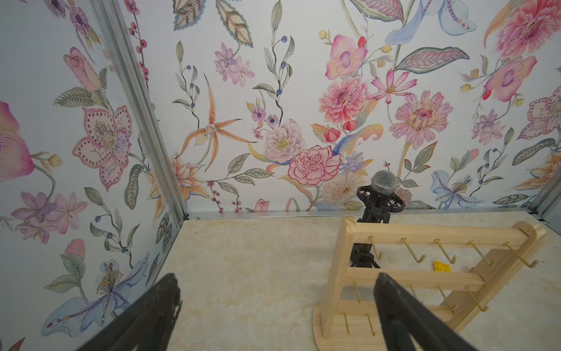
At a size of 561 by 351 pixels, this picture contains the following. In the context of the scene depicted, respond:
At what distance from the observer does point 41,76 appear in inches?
12.01

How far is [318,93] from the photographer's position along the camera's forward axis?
0.501 m

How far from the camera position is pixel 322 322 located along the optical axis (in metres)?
0.390

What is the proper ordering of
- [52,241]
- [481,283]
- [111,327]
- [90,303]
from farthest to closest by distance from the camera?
[90,303], [52,241], [481,283], [111,327]

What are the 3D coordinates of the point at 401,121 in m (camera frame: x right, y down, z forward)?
(0.322, -0.136, 0.542)

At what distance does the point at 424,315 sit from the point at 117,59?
24.61 inches

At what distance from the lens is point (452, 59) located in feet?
1.543

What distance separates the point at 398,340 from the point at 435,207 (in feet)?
2.591

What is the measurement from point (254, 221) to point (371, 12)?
1.894 feet

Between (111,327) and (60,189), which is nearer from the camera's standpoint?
(111,327)

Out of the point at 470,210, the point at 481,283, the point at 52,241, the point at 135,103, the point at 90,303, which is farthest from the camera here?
the point at 470,210

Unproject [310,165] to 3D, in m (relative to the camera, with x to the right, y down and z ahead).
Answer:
(0.090, -0.029, 0.604)

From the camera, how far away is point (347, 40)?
44.6 cm

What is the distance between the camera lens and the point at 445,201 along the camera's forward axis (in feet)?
2.262

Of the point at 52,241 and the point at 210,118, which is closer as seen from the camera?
the point at 52,241

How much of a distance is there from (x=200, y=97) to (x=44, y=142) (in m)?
0.295

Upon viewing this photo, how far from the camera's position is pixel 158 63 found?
47.2 cm

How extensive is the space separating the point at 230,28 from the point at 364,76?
327mm

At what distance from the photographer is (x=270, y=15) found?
420 mm

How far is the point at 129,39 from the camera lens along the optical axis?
0.447 metres

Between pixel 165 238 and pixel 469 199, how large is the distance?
1001mm

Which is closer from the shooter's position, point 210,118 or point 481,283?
point 481,283

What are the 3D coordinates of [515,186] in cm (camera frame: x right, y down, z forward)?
(75.9, 3.3, 66.4)
